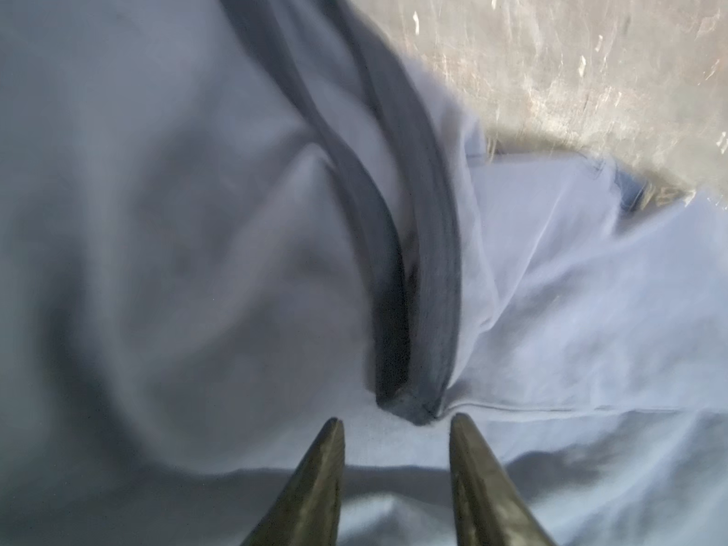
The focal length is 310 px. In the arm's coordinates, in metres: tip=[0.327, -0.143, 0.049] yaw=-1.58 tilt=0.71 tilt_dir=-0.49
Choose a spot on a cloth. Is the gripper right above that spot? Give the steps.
Cloth: at (164, 341)
Going straight down, the gripper lands at: (359, 410)
Error right in the picture ≈ -0.071 m
Error up in the picture ≈ 0.029 m
Picture right, in the arm's axes = (cos(yaw), sin(yaw)) = (cos(-1.58), sin(-1.58)) = (-0.009, -1.000)
Picture up, in the arm's axes = (-sin(yaw), cos(yaw)) = (1.000, -0.009)
Move = error right × picture right + error up × picture up = -0.071 × (-0.009, -1.000) + 0.029 × (1.000, -0.009) = (0.030, 0.071) m
Target = tip + move = (0.327, -0.143) + (0.030, 0.071) = (0.357, -0.072) m
Length of the move = √(0.030² + 0.071²) = 0.077 m
Lined up (within 0.02 m)? 0.077 ≥ 0.02, so no
